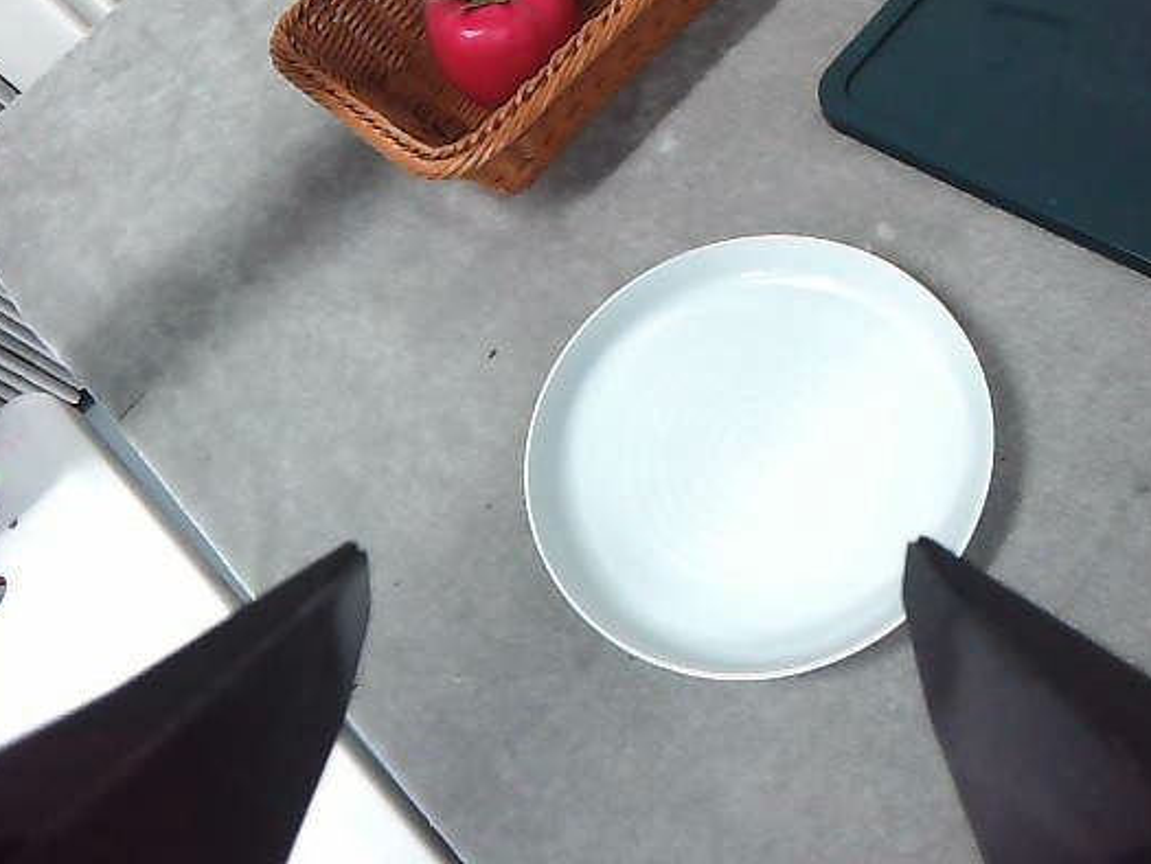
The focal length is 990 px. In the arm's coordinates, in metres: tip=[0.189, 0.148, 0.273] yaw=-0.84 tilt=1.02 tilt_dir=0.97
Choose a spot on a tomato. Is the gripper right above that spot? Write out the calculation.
Tomato: at (498, 9)
Spot straight below the gripper: (906, 846)
Gap right in the image ~ -0.127 m
Gap up in the image ~ 0.349 m
Image right, in the arm's axes = (cos(yaw), sin(yaw)) = (cos(-0.84), sin(-0.84)) = (0.667, -0.745)
Image up, in the arm's axes = (-sin(yaw), cos(yaw)) = (0.745, 0.667)
Move = gap right * image right + gap up * image up = -0.127 * (0.667, -0.745) + 0.349 * (0.745, 0.667) = (0.175, 0.327) m
New position = tip + move = (0.189, 0.148) + (0.175, 0.327) = (0.364, 0.475) m
Length of the move = sqrt(0.175**2 + 0.327**2) = 0.371 m
Lined up (within 0.02 m)? 0.371 >= 0.02, so no
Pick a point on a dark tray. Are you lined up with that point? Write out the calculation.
Dark tray: at (1103, 69)
Spot straight below the gripper: (906, 846)
Gap right in the image ~ 0.128 m
Gap up in the image ~ 0.293 m
Image right, in the arm's axes = (cos(yaw), sin(yaw)) = (cos(-0.84), sin(-0.84)) = (0.667, -0.745)
Image up, in the arm's axes = (-sin(yaw), cos(yaw)) = (0.745, 0.667)
Move = gap right * image right + gap up * image up = 0.128 * (0.667, -0.745) + 0.293 * (0.745, 0.667) = (0.304, 0.100) m
New position = tip + move = (0.189, 0.148) + (0.304, 0.100) = (0.493, 0.248) m
Length of the move = sqrt(0.304**2 + 0.100**2) = 0.320 m
Lined up (within 0.02 m)? 0.320 >= 0.02, so no
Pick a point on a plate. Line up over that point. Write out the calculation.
Plate: at (766, 415)
Spot straight below the gripper: (906, 846)
Gap right in the image ~ -0.031 m
Gap up in the image ~ 0.156 m
Image right, in the arm's axes = (cos(yaw), sin(yaw)) = (cos(-0.84), sin(-0.84)) = (0.667, -0.745)
Image up, in the arm's axes = (-sin(yaw), cos(yaw)) = (0.745, 0.667)
Move = gap right * image right + gap up * image up = -0.031 * (0.667, -0.745) + 0.156 * (0.745, 0.667) = (0.096, 0.127) m
New position = tip + move = (0.189, 0.148) + (0.096, 0.127) = (0.285, 0.275) m
Length of the move = sqrt(0.096**2 + 0.127**2) = 0.159 m
Lined up before moving (within 0.02 m)? 0.159 >= 0.02, so no
